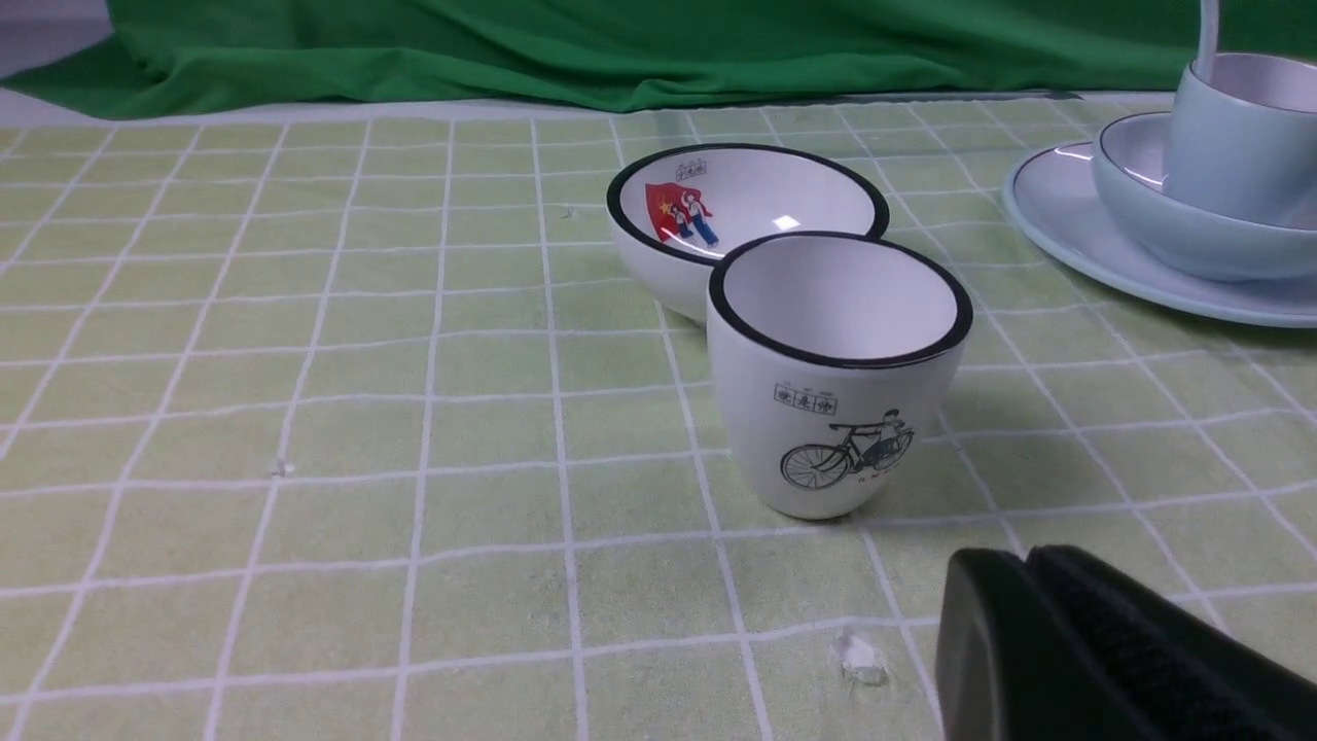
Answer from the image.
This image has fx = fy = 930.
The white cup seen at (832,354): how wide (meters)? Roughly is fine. about 0.07 m
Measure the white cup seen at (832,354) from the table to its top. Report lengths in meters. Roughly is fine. about 0.08 m
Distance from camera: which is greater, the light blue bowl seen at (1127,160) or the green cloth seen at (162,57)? the green cloth
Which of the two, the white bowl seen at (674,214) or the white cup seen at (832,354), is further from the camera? the white bowl
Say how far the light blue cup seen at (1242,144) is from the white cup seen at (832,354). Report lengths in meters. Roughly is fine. about 0.21 m
